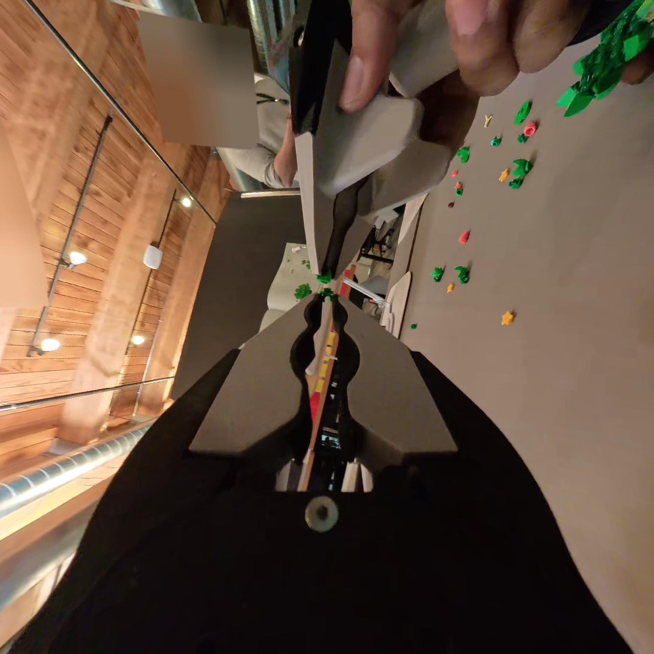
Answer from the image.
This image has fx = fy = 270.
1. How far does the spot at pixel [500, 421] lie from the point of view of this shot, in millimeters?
175
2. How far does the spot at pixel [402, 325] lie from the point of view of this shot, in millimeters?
467
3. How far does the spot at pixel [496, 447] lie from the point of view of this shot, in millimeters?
66
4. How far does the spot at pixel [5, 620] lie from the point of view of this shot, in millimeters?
2687
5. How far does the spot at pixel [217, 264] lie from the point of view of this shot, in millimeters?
571
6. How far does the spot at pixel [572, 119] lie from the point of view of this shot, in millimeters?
176
